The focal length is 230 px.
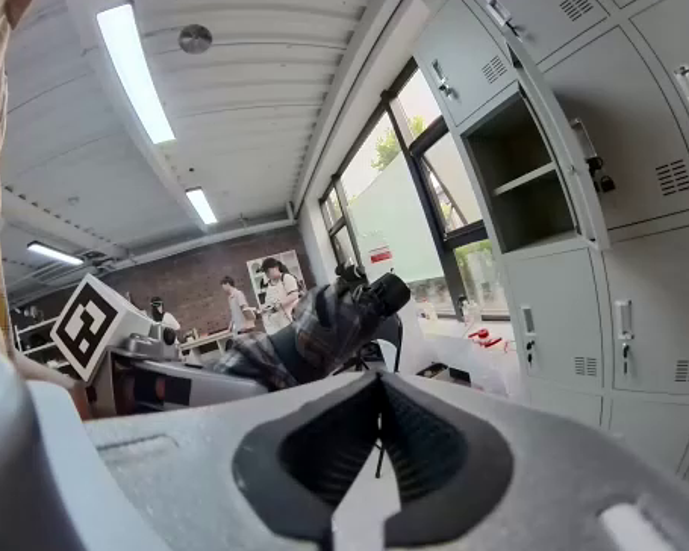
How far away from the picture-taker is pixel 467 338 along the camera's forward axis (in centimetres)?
127.5

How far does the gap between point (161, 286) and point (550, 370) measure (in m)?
5.751

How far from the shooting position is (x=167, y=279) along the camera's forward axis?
13.846 feet

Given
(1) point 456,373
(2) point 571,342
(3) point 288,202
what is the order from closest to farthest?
(2) point 571,342
(1) point 456,373
(3) point 288,202

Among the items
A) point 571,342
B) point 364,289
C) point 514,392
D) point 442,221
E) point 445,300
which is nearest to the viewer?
point 364,289

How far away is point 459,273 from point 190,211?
4.169 meters

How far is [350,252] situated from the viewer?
3.887 meters

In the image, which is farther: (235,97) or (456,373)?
(235,97)

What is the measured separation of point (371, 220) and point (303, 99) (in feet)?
5.444

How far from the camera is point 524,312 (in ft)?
1.945

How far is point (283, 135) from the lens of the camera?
2635 mm

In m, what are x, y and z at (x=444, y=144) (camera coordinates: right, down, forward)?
(0.780, -1.052, 1.552)

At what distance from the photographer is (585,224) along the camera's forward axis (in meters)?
0.296

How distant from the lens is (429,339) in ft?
5.872

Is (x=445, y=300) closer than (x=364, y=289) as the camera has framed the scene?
No

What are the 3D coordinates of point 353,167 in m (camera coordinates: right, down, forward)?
(0.106, -1.546, 3.065)

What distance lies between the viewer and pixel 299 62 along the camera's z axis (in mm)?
1590

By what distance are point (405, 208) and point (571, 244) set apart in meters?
1.914

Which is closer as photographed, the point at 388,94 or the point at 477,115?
the point at 477,115

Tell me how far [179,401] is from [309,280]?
4.847 meters

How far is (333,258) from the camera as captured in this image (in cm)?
436.5

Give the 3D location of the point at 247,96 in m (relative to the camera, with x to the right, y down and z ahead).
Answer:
(-0.998, -1.722, 1.819)

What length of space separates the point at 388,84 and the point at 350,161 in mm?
1363
